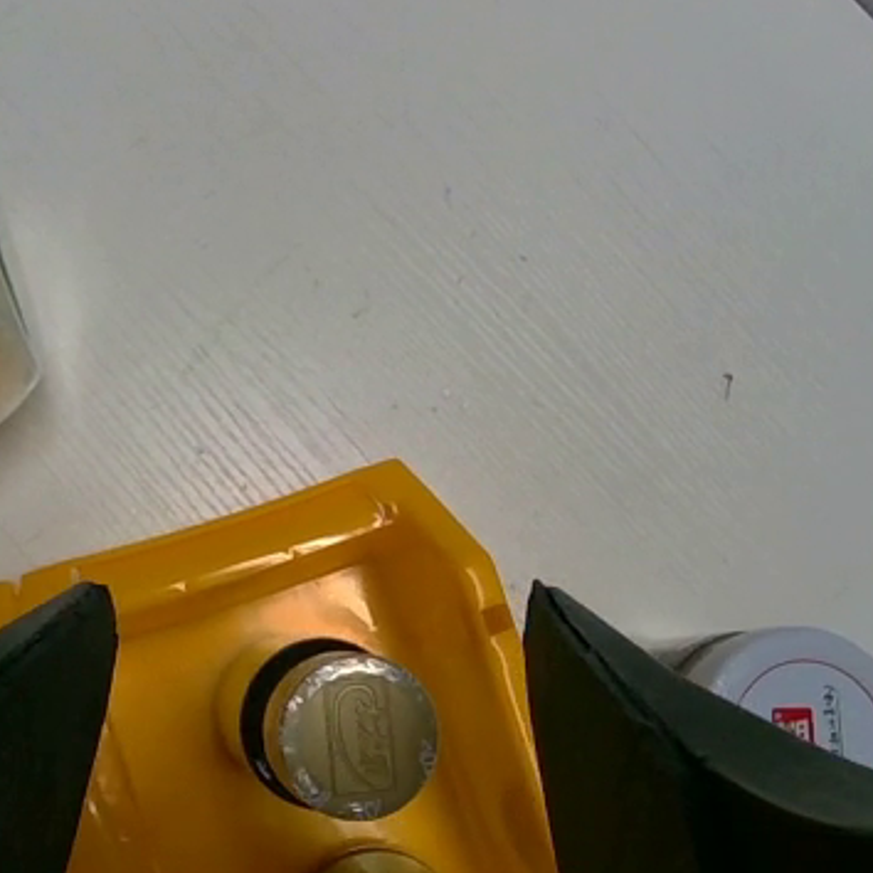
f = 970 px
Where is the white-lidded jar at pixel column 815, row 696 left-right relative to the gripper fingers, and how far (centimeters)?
12.0 cm to the right, approximately.
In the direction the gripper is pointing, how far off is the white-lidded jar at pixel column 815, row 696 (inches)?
1.3 in ahead.
